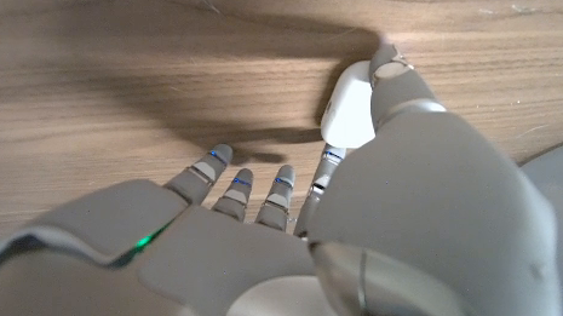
### Which one is less deep in the scene, the spot at pixel (26, 191) or the spot at pixel (19, 11)?
the spot at pixel (19, 11)

### how far apart the spot at pixel (385, 11) and the spot at pixel (22, 72)
17.0 cm

### Can you tell how far the spot at pixel (240, 12) is from the camera?
11.5 cm

### Tell me: the spot at pixel (33, 4) or the spot at pixel (22, 72), which is nearer the camera?
the spot at pixel (33, 4)

